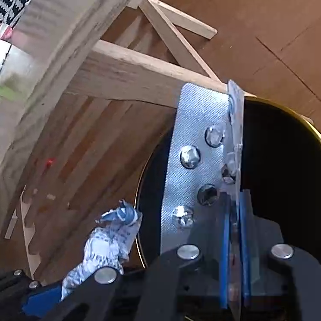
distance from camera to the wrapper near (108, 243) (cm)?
The camera is 15.2 centimeters from the wrapper near (108, 243).
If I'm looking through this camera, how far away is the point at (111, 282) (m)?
About 0.074 meters from the camera.
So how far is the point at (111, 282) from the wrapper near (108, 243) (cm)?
That's roughly 8.0 centimeters.
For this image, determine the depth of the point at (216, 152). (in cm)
Approximately 12.5 centimeters.
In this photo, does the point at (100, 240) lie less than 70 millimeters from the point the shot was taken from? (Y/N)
N
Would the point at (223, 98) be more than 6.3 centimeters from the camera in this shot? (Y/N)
Y
